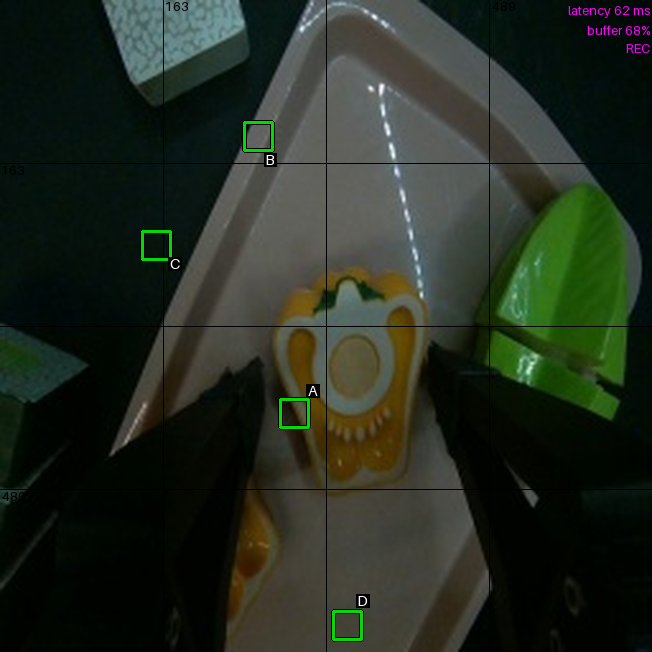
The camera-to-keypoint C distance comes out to 147 millimetres.
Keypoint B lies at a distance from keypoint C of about 48 millimetres.
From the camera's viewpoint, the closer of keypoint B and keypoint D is keypoint B.
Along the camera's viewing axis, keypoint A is 157 millimetres out.
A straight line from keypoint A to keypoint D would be 73 millimetres long.
